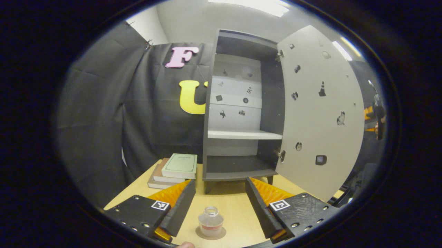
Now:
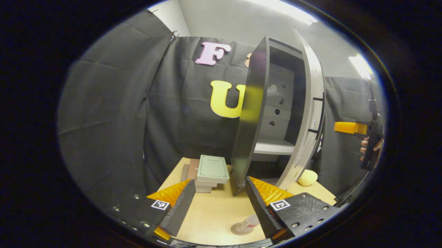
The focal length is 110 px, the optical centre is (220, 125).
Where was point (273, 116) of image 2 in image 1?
[242, 106]
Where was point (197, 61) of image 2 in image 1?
[166, 65]
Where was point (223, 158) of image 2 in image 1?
[195, 155]
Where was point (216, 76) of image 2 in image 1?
[184, 76]
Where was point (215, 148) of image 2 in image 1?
[189, 147]
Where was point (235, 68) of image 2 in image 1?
[202, 67]
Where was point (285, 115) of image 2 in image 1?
[256, 103]
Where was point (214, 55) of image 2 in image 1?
[182, 58]
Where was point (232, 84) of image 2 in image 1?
[200, 81]
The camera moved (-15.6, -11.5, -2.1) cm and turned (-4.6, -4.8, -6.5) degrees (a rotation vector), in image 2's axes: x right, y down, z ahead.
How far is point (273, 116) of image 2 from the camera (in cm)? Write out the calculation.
In image 1: (242, 106)
Lens distortion: too large to triangulate
Estimated depth ≈ 72.5 cm
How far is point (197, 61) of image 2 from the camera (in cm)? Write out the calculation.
In image 1: (166, 65)
Lens distortion: too large to triangulate
Estimated depth ≈ 82.6 cm
